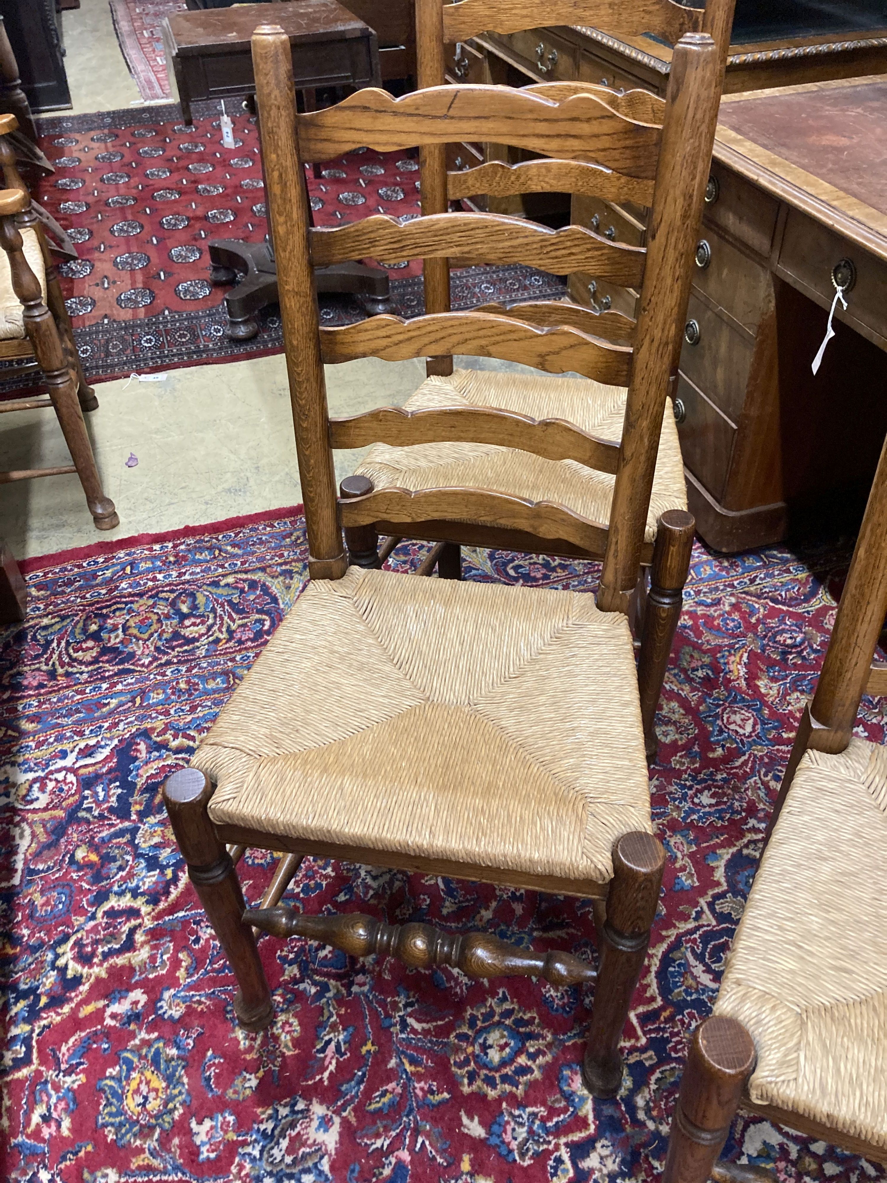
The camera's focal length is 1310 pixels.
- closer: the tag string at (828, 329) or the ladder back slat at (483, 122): ladder back slat
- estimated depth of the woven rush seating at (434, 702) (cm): 151
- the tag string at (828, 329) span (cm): 13
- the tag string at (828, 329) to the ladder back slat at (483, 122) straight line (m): 0.76
